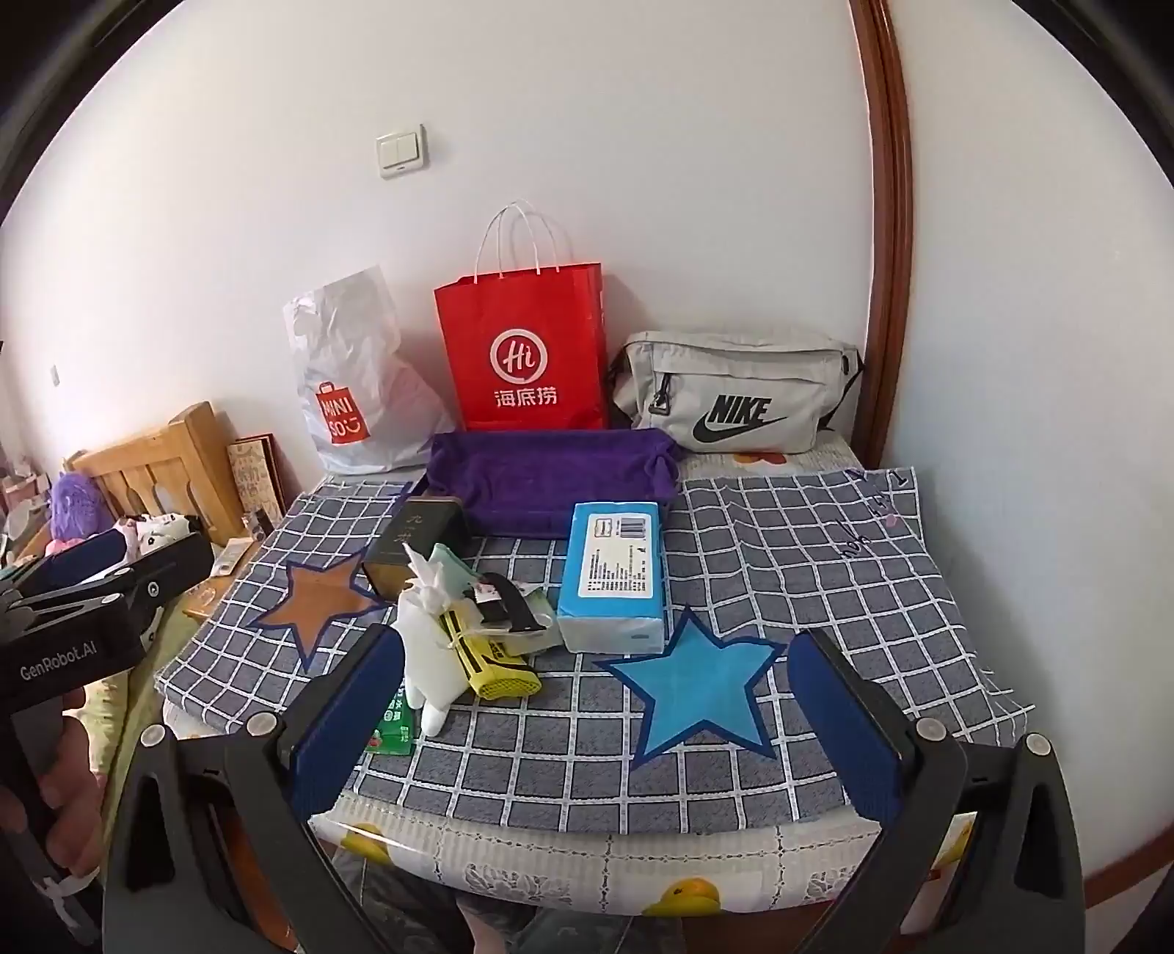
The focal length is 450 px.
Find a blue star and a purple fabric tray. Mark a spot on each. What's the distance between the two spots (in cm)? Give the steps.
Blue star: pixel (698, 684), depth ≈ 35.6 cm
Purple fabric tray: pixel (515, 481), depth ≈ 63.5 cm
Offset in the image plane ≈ 27.2 cm
Depth offset = 63.5 − 35.6 = 27.9 cm
Total distance = √(offset in the image plane² + depth offset²) = √(27.2² + 27.9²) = 39.0 cm
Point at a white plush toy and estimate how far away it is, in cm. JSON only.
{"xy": [434, 677], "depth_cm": 32.8}
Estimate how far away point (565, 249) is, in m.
0.644
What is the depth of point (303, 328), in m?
0.522
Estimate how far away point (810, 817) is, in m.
0.246
